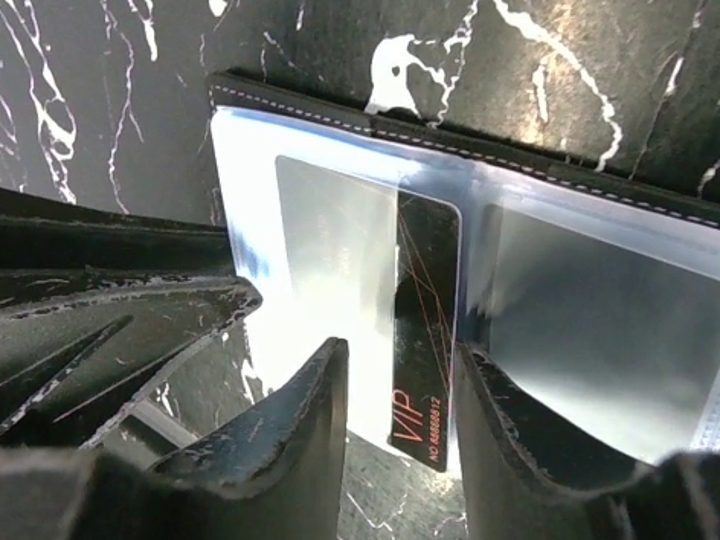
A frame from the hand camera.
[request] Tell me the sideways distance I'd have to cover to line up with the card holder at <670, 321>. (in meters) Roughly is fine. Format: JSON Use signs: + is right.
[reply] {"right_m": 0.05}
